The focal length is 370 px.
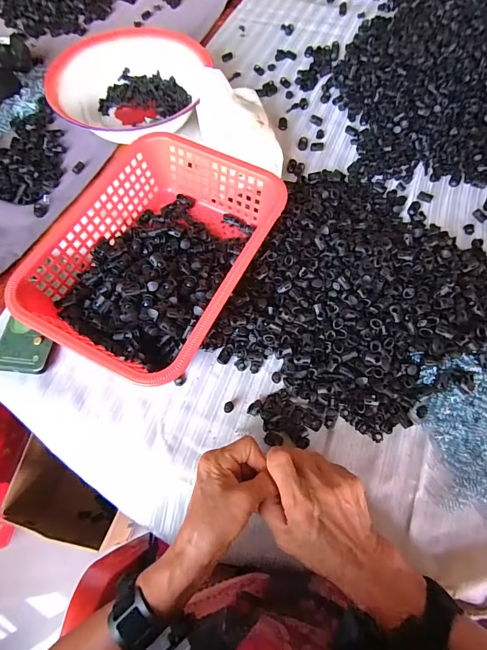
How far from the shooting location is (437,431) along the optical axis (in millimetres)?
390

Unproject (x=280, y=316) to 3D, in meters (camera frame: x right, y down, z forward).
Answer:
(0.043, -0.010, 0.423)

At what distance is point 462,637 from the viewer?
0.277 m

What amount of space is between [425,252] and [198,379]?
1.009ft

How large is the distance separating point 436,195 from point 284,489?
0.457 meters

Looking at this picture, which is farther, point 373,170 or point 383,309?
point 373,170

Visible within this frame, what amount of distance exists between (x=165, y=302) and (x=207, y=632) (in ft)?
0.986

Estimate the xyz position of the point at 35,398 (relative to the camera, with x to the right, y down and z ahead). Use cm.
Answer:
(-24.3, 8.6, 42.7)

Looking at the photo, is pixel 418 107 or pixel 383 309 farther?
pixel 418 107

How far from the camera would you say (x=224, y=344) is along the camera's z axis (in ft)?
1.436

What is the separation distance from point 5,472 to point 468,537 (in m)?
0.820

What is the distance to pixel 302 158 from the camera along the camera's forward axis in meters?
0.566

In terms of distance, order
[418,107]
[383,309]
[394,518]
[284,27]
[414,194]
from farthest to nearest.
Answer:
[284,27] > [418,107] > [414,194] > [383,309] > [394,518]

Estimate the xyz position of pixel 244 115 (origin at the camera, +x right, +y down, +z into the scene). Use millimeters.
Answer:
(1, -289, 504)

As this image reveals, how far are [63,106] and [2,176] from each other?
0.467 ft

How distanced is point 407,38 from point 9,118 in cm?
68.1

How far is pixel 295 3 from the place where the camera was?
2.403 feet

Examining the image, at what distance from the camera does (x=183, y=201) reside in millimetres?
519

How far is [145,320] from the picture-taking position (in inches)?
15.62

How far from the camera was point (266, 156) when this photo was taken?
0.506 meters

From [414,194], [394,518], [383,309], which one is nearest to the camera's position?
[394,518]

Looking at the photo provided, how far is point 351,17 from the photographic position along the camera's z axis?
700 mm

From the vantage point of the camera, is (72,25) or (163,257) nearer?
(163,257)
